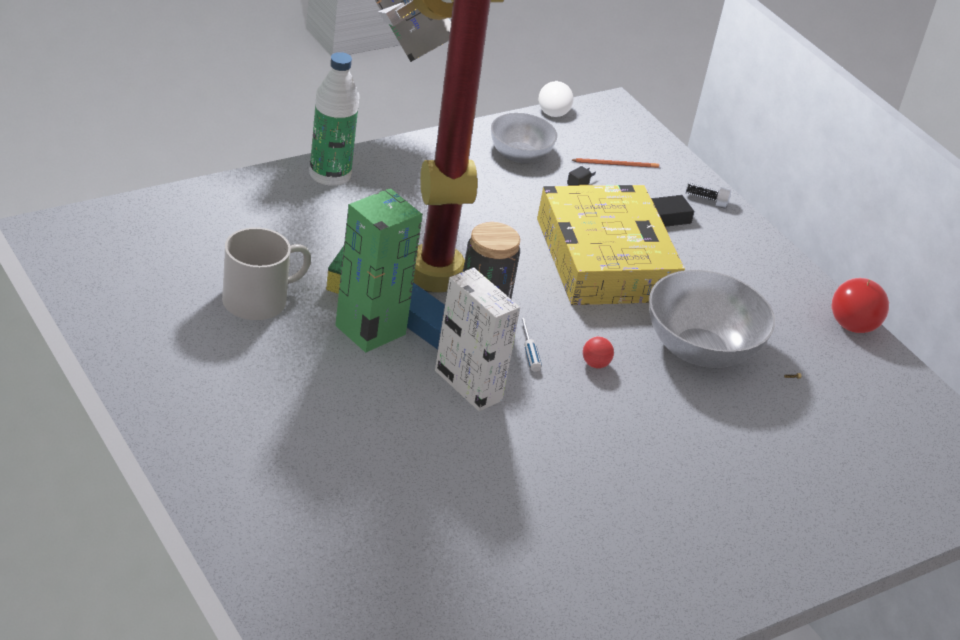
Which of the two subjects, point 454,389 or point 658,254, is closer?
point 454,389

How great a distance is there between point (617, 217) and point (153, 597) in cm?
101.4

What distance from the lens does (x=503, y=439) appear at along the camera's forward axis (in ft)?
7.05

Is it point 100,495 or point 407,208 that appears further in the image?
point 407,208

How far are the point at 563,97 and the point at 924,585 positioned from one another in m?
1.00

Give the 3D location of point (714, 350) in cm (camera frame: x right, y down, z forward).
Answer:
(31.1, 4.0, 223.9)

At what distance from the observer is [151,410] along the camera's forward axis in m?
2.10

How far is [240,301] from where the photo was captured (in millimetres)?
2246

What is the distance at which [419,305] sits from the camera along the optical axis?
228.2 cm

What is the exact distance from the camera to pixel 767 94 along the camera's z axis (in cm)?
284.5

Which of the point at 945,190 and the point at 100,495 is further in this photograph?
the point at 945,190

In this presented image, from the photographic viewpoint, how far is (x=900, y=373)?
2.36 metres

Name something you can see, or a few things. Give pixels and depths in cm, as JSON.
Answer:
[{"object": "bottle", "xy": [334, 124], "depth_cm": 245.7}]

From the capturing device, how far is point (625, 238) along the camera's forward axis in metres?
2.42

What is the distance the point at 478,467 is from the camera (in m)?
2.10

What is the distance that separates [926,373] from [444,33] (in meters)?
0.84

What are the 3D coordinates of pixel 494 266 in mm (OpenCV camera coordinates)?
(19, -71, 2233)

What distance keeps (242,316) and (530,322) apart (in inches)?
15.60
